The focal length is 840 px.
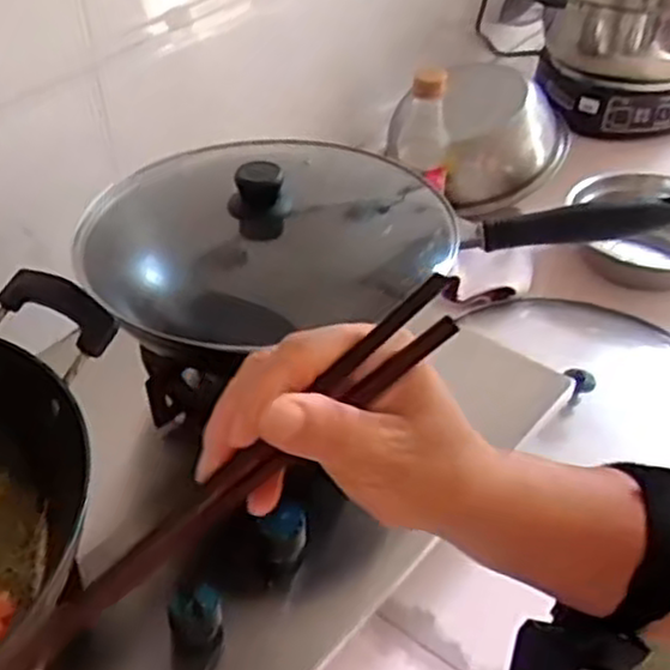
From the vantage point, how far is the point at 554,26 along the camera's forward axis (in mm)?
1535

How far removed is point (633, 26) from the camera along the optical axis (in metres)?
1.353

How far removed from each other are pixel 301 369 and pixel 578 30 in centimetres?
131.7

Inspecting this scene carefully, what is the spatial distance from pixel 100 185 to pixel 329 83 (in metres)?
0.609

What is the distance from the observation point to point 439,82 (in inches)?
39.40

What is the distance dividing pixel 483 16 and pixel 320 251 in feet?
3.210

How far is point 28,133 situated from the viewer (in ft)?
2.926

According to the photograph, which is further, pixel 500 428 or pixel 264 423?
pixel 500 428

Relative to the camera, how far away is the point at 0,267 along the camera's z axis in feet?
2.863

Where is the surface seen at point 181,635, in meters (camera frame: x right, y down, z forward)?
(-0.110, 0.215, 0.586)

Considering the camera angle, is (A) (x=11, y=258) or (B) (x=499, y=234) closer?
(B) (x=499, y=234)

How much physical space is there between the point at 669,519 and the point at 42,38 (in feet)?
2.588

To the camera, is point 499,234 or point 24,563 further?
point 499,234

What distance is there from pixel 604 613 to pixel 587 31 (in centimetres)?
123.7

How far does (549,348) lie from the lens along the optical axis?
41.44 inches

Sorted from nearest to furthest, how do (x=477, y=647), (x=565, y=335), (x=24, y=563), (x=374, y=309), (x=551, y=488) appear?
(x=551, y=488)
(x=24, y=563)
(x=477, y=647)
(x=374, y=309)
(x=565, y=335)

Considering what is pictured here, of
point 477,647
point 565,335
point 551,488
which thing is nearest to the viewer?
point 551,488

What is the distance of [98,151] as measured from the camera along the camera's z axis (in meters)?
0.979

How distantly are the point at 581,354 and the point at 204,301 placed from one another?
0.533 metres

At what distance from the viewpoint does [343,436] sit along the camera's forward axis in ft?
0.973

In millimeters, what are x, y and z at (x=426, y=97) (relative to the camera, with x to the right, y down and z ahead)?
(108, -284, 1020)

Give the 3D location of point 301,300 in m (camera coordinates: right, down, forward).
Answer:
(-0.030, -0.031, 0.741)

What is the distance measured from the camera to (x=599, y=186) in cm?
115.9
